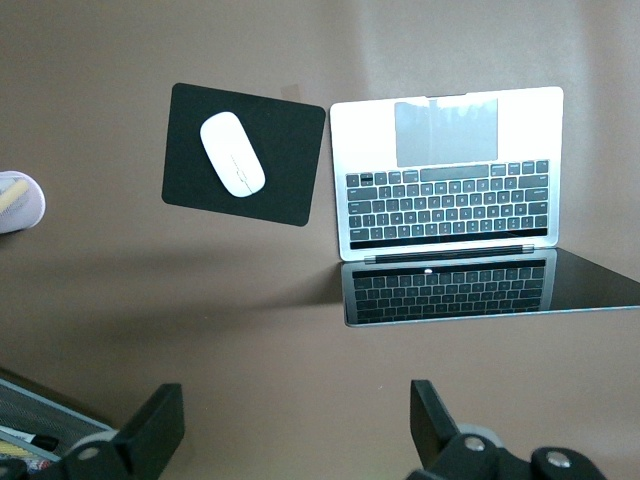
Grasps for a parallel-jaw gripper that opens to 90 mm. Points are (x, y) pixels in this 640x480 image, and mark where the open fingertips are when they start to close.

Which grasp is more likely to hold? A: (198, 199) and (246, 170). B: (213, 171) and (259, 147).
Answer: B

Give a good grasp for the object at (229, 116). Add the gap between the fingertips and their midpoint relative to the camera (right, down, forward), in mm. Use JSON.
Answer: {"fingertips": [[209, 168], [260, 143]], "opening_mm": 76, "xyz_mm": [-117, -117, 514]}

